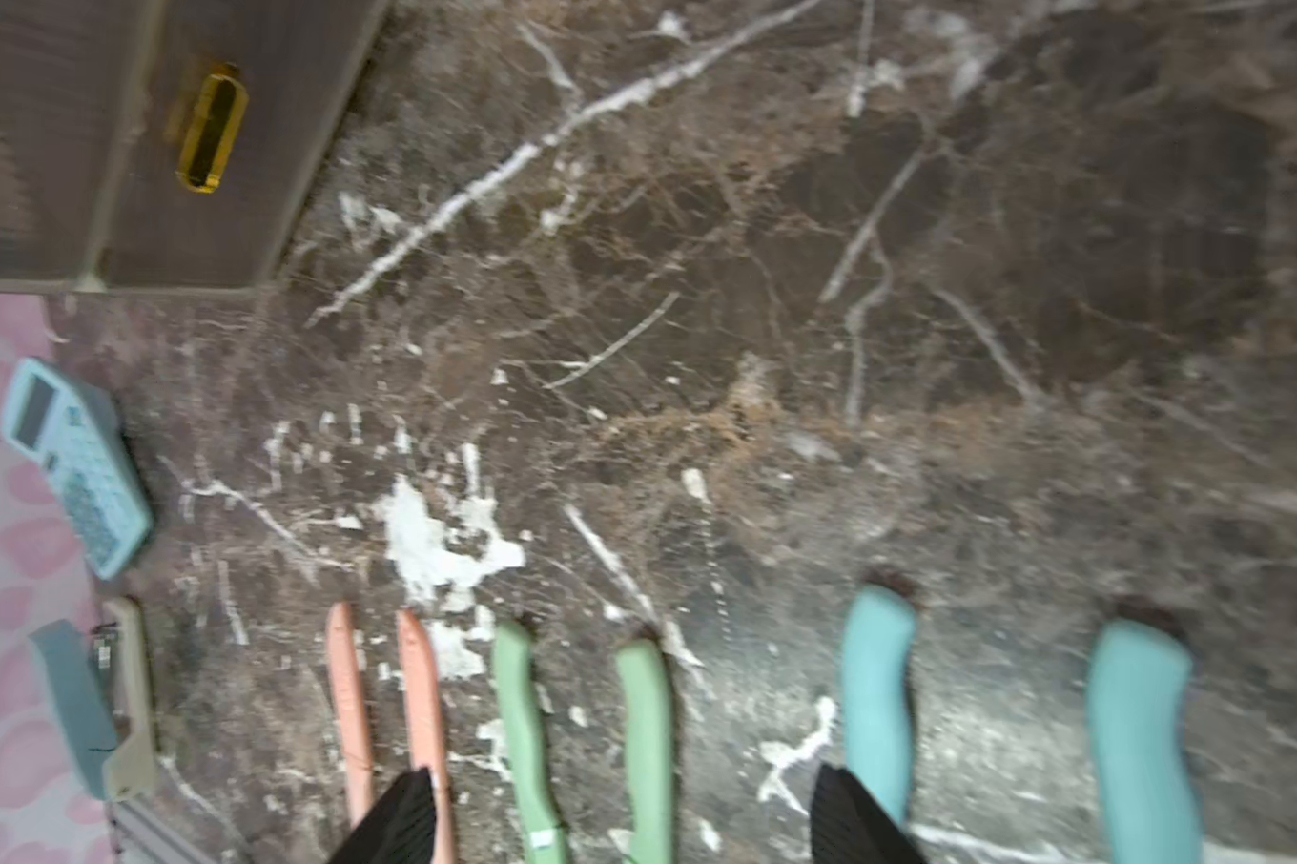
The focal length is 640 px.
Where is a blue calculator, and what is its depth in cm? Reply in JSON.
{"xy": [55, 412], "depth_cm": 49.0}
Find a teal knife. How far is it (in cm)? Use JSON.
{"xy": [545, 837], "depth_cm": 27.8}
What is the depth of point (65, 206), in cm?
25.6
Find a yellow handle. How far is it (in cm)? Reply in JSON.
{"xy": [208, 142], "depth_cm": 26.3}
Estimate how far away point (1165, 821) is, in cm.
15.6
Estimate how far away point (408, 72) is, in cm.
27.2
